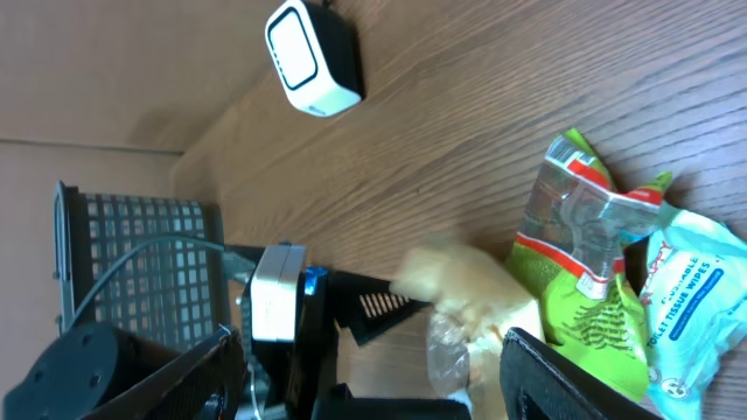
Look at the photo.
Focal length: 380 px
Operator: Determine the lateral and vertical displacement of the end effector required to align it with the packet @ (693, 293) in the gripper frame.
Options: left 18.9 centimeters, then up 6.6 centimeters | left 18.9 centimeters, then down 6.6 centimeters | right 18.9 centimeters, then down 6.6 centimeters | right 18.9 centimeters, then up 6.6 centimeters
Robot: right 18.9 centimeters, then down 6.6 centimeters
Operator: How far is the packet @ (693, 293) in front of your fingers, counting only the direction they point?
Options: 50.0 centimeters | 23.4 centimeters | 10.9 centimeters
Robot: 10.9 centimeters
